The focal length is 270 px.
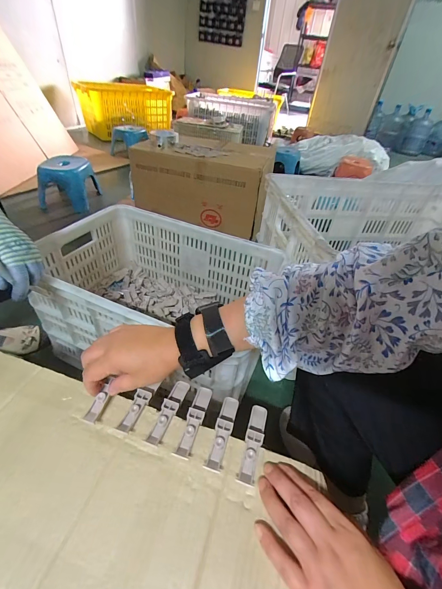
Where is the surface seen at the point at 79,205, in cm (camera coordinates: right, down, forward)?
(-77.0, -49.1, 147.1)

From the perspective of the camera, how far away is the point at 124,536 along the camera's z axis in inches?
10.20

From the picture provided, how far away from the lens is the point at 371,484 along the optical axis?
46.4 centimetres

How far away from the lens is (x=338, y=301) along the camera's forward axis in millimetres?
277

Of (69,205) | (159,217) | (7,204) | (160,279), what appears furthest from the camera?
(69,205)

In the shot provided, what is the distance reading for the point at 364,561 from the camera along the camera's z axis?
0.777ft

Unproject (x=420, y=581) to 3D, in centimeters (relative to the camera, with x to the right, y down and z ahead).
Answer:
(20.4, 29.2, 27.6)

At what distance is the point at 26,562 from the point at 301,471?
0.276 m

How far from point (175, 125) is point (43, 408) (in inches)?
92.97

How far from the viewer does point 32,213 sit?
1425 mm

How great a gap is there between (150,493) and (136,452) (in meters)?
0.045

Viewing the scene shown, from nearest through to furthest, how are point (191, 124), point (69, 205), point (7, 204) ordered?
point (7, 204)
point (69, 205)
point (191, 124)

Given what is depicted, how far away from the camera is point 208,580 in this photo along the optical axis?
0.242m

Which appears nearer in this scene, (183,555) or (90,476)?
(183,555)

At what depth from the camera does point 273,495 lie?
280 mm

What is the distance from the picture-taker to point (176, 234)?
29.98 inches

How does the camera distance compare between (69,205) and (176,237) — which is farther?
(69,205)

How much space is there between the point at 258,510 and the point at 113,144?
2755mm

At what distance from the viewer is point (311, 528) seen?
253 millimetres

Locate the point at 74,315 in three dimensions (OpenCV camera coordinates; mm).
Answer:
(-306, 42, 566)

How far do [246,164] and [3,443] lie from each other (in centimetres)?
112.3

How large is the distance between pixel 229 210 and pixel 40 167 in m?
0.976

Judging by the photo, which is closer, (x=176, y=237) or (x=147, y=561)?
(x=147, y=561)
